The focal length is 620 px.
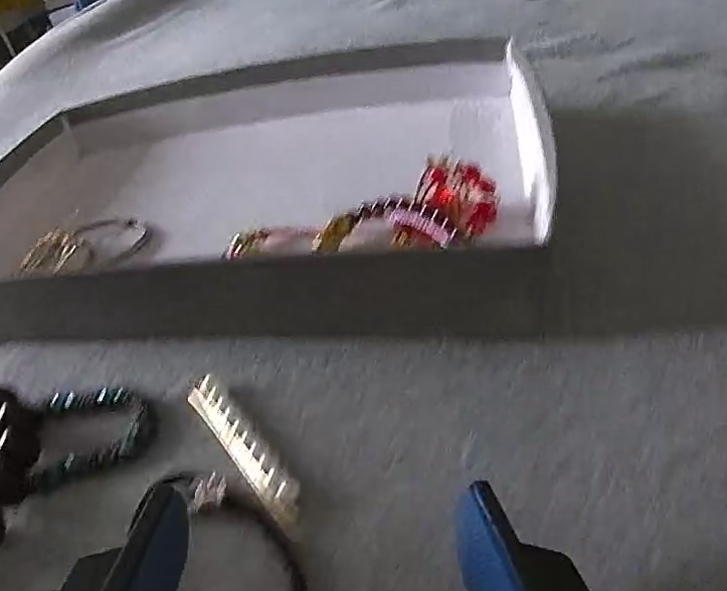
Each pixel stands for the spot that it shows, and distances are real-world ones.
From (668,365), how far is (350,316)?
100 millimetres

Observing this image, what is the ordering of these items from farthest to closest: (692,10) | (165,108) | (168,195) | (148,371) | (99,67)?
(99,67)
(692,10)
(165,108)
(168,195)
(148,371)

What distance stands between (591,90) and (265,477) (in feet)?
0.962

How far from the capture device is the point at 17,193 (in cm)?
32.9

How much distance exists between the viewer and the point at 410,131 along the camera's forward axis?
0.310m

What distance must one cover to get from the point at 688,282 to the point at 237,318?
0.514ft

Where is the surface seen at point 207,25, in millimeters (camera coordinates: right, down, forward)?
(-166, -302, 625)

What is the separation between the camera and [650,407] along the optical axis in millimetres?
160

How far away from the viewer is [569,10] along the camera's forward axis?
1.553 ft

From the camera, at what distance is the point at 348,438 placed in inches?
6.71

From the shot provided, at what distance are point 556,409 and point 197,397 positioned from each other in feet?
0.359

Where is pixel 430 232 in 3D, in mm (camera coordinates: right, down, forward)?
(25, -23, 224)

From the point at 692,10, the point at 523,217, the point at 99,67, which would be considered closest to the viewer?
the point at 523,217

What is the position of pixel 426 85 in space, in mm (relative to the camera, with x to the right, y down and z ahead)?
(36, -116, 328)

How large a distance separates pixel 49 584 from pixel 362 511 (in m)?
0.091

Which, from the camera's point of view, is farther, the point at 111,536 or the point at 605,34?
the point at 605,34

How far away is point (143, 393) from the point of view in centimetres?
19.5

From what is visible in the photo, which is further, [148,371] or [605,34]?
[605,34]

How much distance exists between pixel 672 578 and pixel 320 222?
0.190 m

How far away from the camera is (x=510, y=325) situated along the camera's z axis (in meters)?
0.186

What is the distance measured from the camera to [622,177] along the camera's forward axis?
0.841ft

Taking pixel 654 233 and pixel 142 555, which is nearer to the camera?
pixel 142 555

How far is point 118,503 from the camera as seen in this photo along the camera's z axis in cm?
16.3
